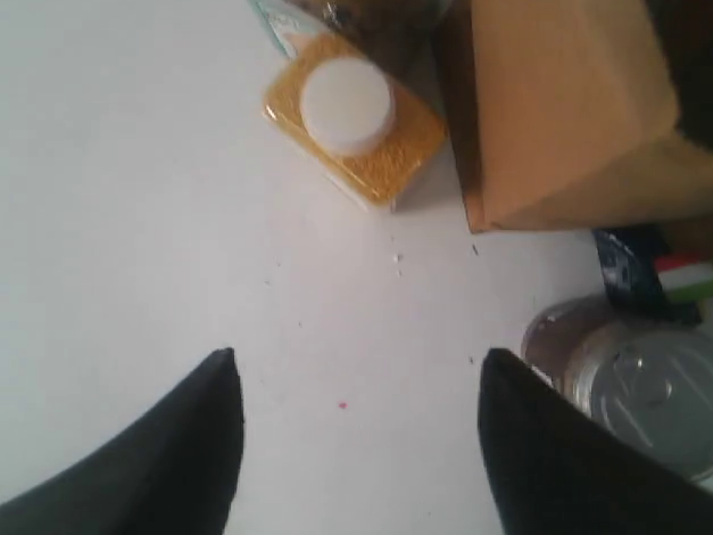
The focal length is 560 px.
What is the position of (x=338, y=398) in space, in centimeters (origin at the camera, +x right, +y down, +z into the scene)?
(-1.3, 9.1, 39.3)

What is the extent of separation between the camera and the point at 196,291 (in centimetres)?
39.7

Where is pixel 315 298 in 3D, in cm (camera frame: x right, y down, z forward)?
(-2.9, 2.2, 39.4)

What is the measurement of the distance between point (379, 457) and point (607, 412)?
0.18m

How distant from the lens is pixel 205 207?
0.40 meters

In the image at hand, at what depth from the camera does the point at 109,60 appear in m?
0.40

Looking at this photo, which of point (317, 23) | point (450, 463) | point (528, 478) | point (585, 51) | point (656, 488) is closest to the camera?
point (656, 488)

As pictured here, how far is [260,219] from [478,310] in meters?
0.17

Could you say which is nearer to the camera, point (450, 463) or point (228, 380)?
point (228, 380)

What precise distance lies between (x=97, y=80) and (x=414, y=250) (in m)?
0.26

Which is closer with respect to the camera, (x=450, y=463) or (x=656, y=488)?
(x=656, y=488)

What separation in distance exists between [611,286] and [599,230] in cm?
3.7

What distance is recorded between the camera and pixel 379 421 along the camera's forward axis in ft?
1.28

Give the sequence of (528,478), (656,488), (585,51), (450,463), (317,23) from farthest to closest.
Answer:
(450,463), (317,23), (585,51), (528,478), (656,488)

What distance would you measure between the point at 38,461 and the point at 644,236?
433mm

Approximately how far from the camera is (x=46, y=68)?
40.3cm

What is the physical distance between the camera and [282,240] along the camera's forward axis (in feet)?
1.30

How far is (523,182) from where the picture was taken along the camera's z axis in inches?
8.87

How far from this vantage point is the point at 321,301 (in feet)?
1.29

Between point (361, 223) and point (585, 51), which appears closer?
point (585, 51)

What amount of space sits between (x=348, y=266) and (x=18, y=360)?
24.4cm

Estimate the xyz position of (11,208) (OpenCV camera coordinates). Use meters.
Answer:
(-0.248, -0.042, 0.404)

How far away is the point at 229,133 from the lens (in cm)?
39.7
